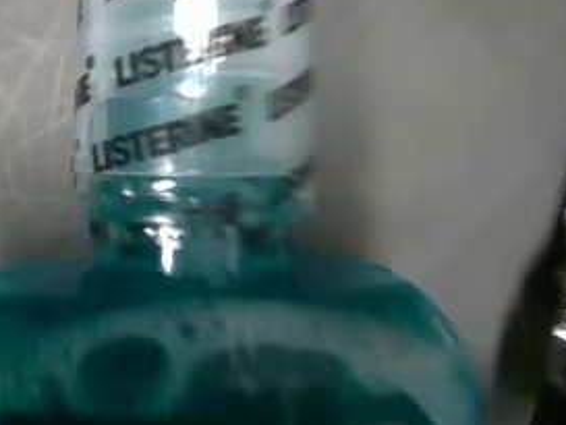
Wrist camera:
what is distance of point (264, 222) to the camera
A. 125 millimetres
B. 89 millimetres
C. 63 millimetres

B

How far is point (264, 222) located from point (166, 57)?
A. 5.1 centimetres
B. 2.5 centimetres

B

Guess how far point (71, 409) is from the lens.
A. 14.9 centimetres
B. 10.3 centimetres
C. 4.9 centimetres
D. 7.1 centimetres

D

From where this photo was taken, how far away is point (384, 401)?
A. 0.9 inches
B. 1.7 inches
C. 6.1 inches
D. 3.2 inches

D

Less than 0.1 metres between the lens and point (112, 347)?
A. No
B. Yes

B

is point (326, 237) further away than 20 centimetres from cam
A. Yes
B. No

B

